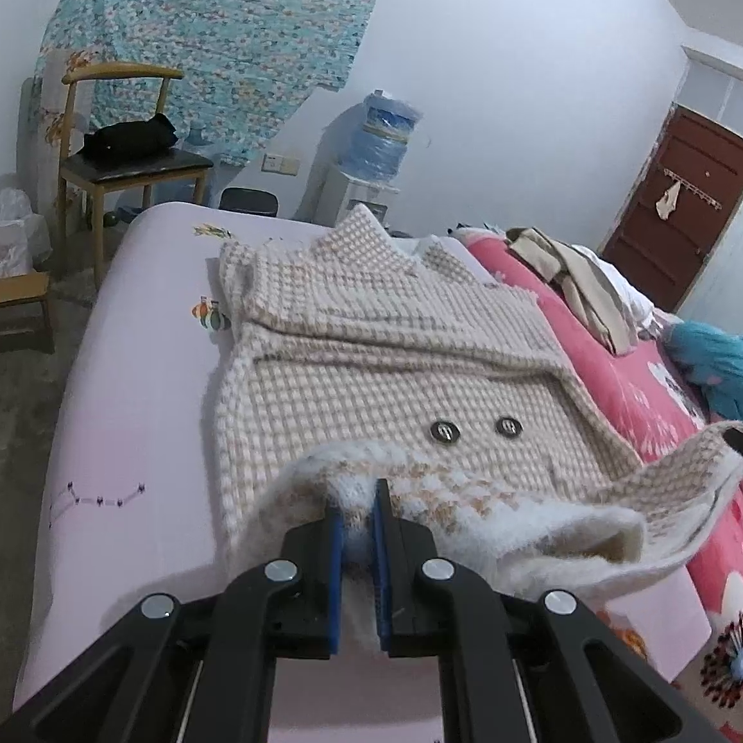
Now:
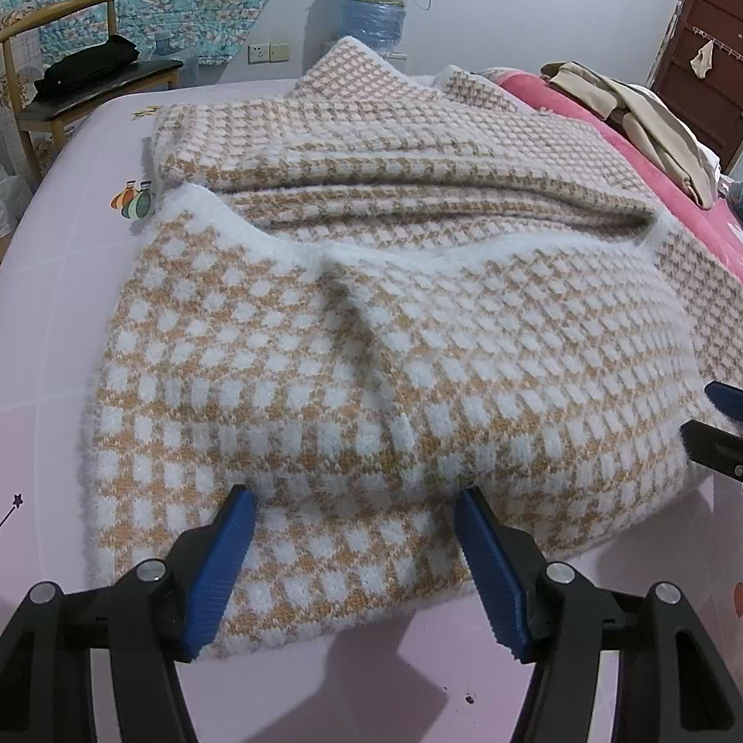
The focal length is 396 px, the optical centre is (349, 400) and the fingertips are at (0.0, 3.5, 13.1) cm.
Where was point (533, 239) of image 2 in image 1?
[455, 391]
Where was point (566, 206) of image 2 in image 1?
[488, 365]
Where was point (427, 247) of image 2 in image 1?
[393, 388]
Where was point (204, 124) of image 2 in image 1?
[266, 275]
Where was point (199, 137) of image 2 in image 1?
[264, 287]
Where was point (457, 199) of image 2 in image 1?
[415, 360]
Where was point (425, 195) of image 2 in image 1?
[396, 355]
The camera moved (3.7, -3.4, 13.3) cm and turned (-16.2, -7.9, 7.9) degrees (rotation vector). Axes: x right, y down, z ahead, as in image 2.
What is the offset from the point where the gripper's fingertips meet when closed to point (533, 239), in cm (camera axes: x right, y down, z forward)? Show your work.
Same point in image 1: (455, 391)
Lens distortion: too large to triangulate
Depth ≈ 17.0 cm
Right of the camera ≈ 9.1 cm
Down from the camera ≈ -8.0 cm
Offset = (right, down, depth) − fingertips = (9.1, -8.0, 17.0) − (0.0, 3.5, 13.1) = (9.1, -11.5, 3.9) cm
Between the fingers? no
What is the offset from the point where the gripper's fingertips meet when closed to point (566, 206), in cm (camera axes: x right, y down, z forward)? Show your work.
Same point in image 1: (488, 365)
Lens distortion: too large to triangulate
Depth ≈ 22.0 cm
Right of the camera ≈ 15.1 cm
Down from the camera ≈ -13.4 cm
Offset = (right, down, depth) − fingertips = (15.1, -13.4, 22.0) − (0.0, 3.5, 13.1) = (15.1, -16.9, 8.9) cm
Between the fingers? no
